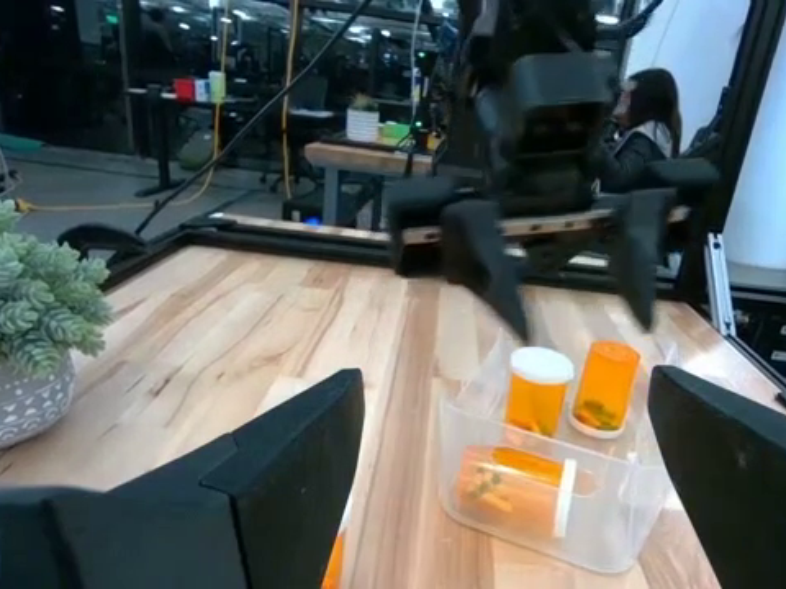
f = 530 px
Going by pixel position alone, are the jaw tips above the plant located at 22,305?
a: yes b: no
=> b
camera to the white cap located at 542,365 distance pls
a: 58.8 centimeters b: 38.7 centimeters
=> b
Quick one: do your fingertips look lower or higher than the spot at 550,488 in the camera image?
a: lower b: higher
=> b
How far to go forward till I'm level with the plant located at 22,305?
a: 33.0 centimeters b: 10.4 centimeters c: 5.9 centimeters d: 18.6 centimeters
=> d
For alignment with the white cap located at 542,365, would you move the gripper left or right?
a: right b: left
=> a
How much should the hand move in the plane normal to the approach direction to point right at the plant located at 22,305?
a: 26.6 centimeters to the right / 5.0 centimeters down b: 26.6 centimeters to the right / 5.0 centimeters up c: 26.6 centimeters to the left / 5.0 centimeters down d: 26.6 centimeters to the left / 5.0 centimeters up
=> c
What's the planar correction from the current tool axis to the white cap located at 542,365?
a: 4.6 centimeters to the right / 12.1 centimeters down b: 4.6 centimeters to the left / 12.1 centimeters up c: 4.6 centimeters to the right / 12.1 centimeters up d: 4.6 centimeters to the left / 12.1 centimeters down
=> a
